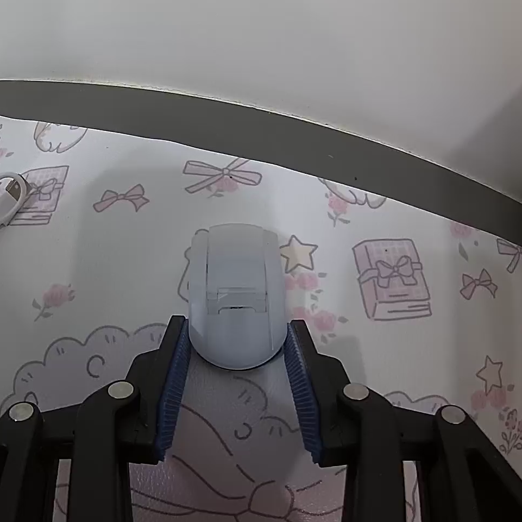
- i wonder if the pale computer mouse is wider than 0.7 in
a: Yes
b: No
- a: Yes
